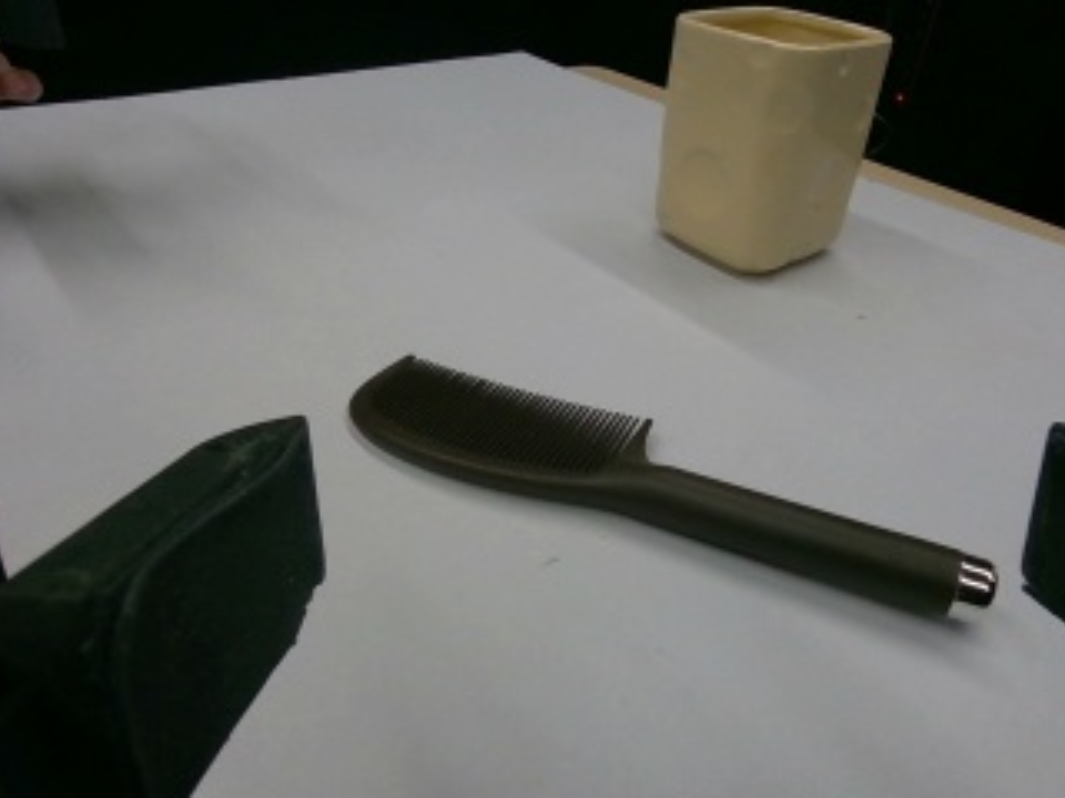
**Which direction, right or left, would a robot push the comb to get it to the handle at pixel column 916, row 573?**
right

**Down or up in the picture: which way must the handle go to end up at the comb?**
up

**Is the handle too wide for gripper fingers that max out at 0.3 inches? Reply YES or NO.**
YES

